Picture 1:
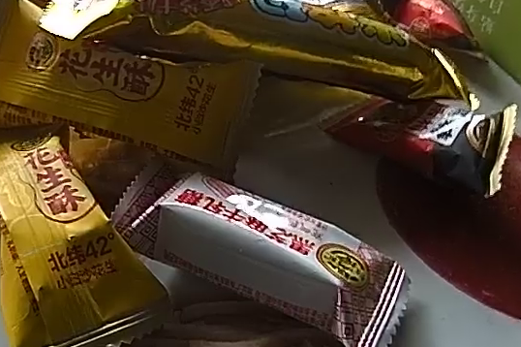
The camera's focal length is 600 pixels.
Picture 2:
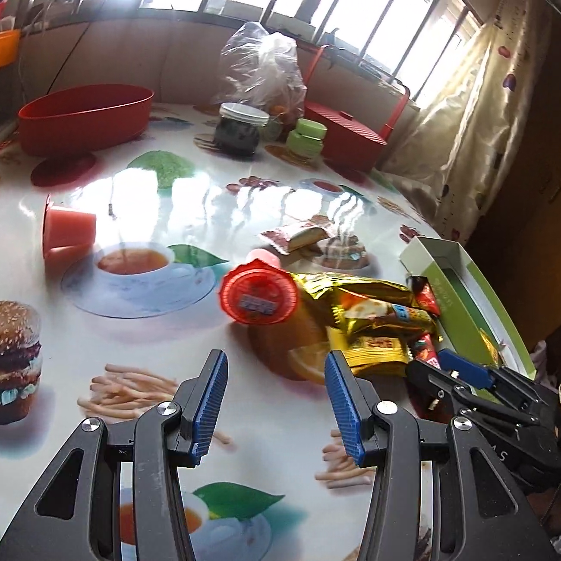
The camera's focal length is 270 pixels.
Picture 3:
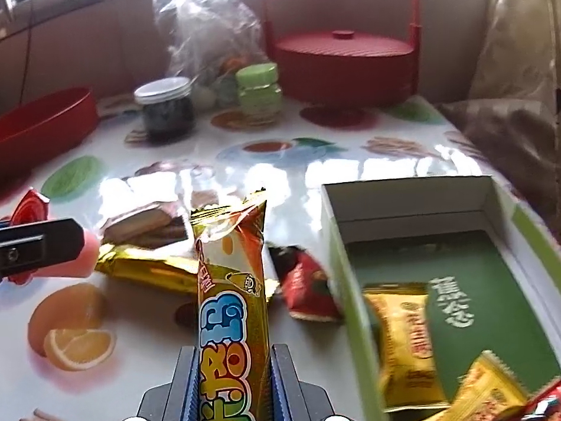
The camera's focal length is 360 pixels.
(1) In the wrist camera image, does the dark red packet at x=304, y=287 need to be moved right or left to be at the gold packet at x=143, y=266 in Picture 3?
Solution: left
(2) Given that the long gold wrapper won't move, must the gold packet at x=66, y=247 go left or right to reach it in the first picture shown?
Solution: right
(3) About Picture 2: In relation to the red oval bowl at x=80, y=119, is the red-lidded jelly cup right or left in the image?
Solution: right
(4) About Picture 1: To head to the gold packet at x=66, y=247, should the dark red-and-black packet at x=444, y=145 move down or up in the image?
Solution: down
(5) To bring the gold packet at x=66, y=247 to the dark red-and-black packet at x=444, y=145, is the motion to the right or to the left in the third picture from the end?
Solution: right
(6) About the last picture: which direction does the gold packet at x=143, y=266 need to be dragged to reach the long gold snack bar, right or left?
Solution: right
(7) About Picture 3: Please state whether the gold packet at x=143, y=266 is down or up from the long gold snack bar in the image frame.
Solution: up
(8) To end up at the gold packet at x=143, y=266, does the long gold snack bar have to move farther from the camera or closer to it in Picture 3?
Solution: farther
